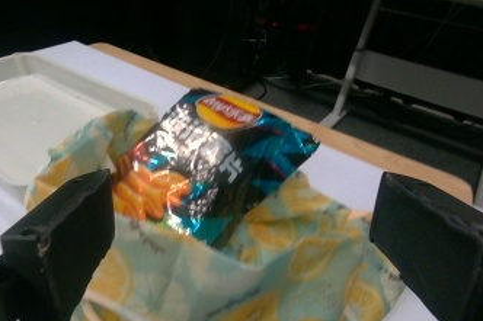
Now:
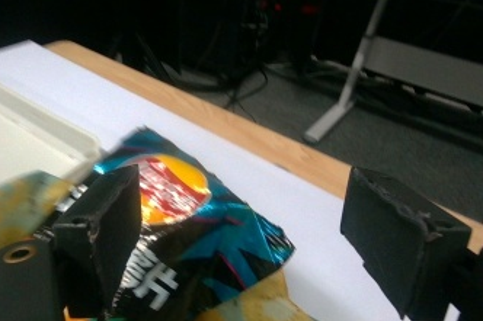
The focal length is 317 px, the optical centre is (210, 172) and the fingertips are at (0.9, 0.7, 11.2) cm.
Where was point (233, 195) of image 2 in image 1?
[276, 115]
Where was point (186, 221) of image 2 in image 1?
[249, 126]
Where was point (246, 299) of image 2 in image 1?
[284, 190]
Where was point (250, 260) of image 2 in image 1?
[289, 157]
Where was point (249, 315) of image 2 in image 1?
[287, 198]
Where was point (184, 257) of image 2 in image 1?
[246, 153]
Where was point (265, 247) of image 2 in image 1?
[299, 146]
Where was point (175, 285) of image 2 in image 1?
[241, 169]
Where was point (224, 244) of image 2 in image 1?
[269, 151]
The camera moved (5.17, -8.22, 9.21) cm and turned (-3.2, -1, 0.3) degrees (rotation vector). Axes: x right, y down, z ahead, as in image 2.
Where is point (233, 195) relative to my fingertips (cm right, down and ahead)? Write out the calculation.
In image 1: (276, 115)
Lens distortion: small
With the camera's turn undone = (276, 115) rotated by (3.2, 1, -0.3) degrees = (282, 96)
Shift in y = 96 - 195 = -99 px
Pixels from centre = 96 - 172 = -76 px
Depth = (focal length × move down - pixels from centre × move ahead) / shift = (317 × (-8.22) - (-76) × 9.21) / (-99) = (-2605.74 - (-699.96)) / (-99) = -1905.78 / (-99) = 19.3 cm
Right of the camera = (x - centre x) × depth / focal length = (233 - 210) × 19.3 / 317 = 1.4 cm
Down from the camera = (y - centre y) × depth / focal length = (195 - 172) × 19.3 / 317 = 1.4 cm
From the fingertips = (right, down, depth) - fingertips = (1.4, 1.4, 19.3) - (0.9, 0.7, 11.2) = (0.5, 0.7, 8.1) cm
Between the fingers? no
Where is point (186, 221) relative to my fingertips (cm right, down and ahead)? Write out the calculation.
In image 1: (249, 126)
Lens distortion: small
With the camera's turn undone = (249, 126) rotated by (3.2, 1, -0.3) degrees = (255, 107)
Shift in y = 107 - 221 = -114 px
Pixels from centre = 107 - 172 = -65 px
Depth = (focal length × move down - pixels from centre × move ahead) / shift = (317 × (-8.22) - (-65) × 9.21) / (-114) = (-2605.74 - (-598.65)) / (-114) = -2007.09 / (-114) = 17.6 cm
Right of the camera = (x - centre x) × depth / focal length = (186 - 210) × 17.6 / 317 = -1.3 cm
Down from the camera = (y - centre y) × depth / focal length = (221 - 172) × 17.6 / 317 = 2.7 cm
From the fingertips = (right, down, depth) - fingertips = (-1.3, 2.7, 17.6) - (0.9, 0.7, 11.2) = (-2.2, 2.0, 6.4) cm
Between the fingers? no
